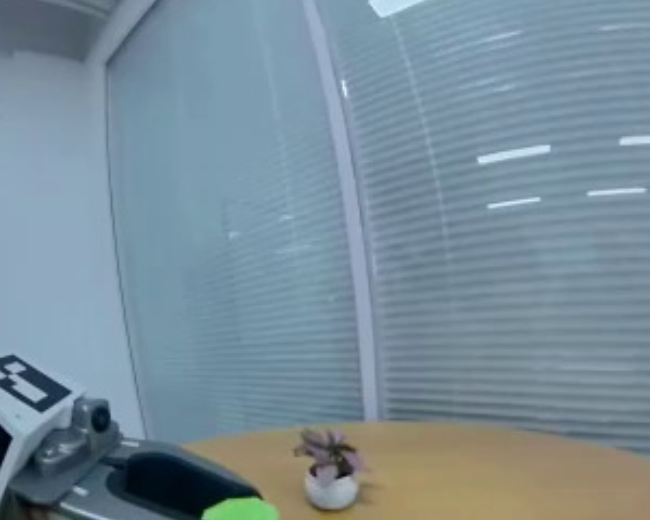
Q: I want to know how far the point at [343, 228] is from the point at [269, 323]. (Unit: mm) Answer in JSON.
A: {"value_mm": 307}
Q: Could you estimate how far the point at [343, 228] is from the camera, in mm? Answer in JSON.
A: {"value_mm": 751}
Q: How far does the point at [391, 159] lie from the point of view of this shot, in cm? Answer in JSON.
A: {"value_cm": 71.3}
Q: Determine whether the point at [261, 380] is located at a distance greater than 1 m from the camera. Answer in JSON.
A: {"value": false}
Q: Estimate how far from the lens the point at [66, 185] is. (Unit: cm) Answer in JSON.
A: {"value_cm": 132.1}
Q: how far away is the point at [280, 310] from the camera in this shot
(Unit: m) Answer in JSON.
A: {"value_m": 0.821}
